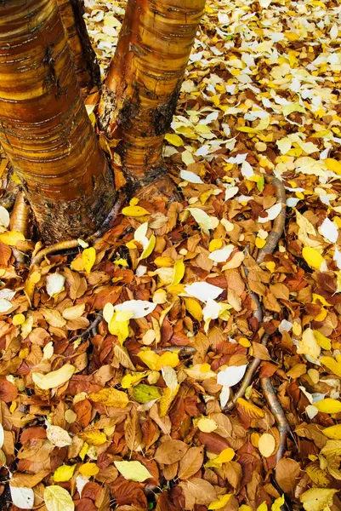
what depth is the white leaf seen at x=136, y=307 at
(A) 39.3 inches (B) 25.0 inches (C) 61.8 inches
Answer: A
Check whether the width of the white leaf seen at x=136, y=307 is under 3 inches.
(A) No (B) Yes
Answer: B
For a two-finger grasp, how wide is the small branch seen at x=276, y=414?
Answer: 0.7 inches
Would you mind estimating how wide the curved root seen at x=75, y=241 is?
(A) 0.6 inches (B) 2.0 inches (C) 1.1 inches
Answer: C
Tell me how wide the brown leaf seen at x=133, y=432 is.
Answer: 1.2 inches
